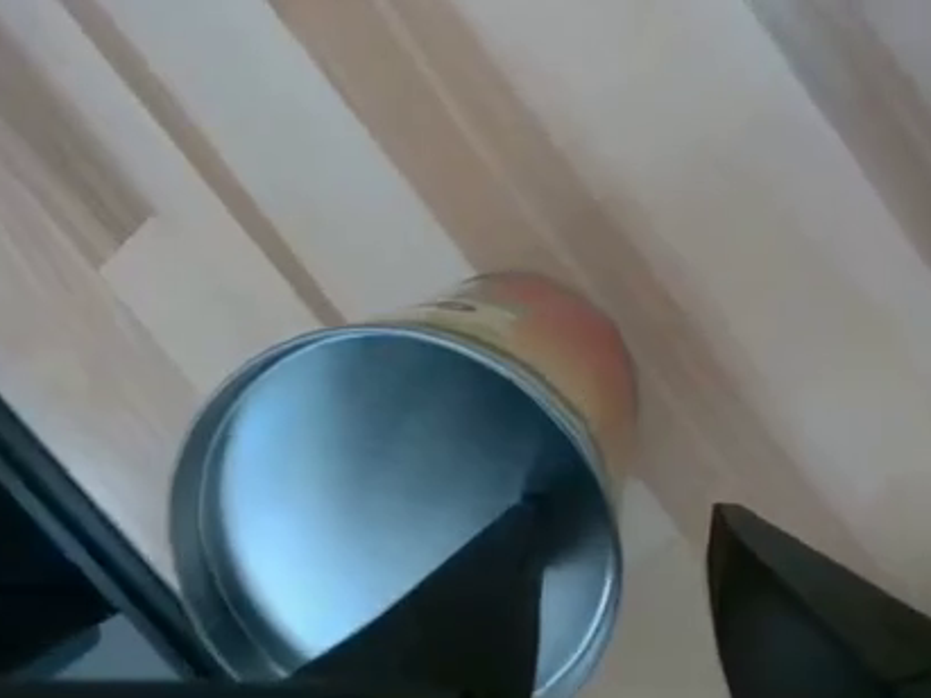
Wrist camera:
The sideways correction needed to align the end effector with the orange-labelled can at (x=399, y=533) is 3.1 cm left.
